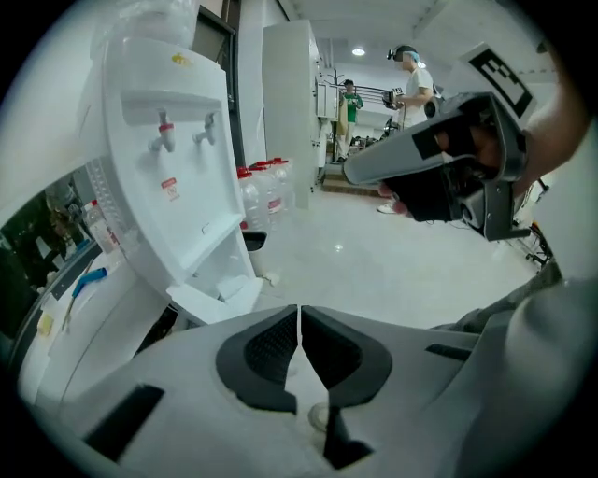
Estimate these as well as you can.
Input: Farther one, the dispenser near (177, 168) or the spot at (229, 210)?
Output: the spot at (229, 210)
Input: Farther one, the open door near (210, 301) or the spot at (403, 205)?
Output: the open door near (210, 301)
Input: Farther one, the spot at (230, 272) or the spot at (229, 185)?
Output: the spot at (230, 272)
